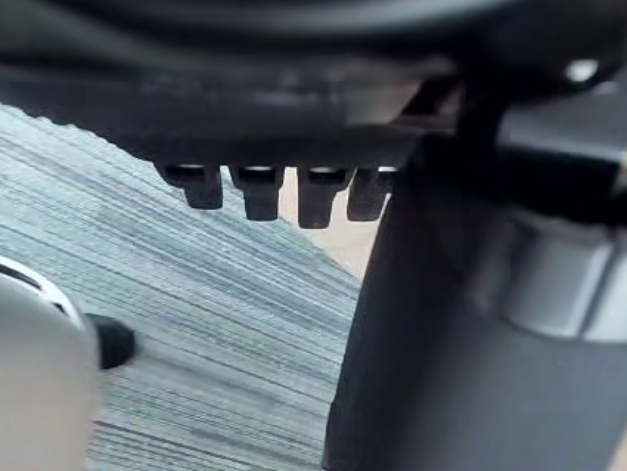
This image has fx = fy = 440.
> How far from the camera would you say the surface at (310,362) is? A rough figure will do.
689 millimetres
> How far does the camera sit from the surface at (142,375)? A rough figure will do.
560 millimetres
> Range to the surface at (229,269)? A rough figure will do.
649 millimetres
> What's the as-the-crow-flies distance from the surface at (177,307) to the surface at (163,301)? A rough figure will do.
22 millimetres
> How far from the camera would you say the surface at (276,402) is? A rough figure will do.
648 millimetres
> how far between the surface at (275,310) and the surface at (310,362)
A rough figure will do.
103 millimetres
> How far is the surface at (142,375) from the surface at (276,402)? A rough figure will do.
204 millimetres
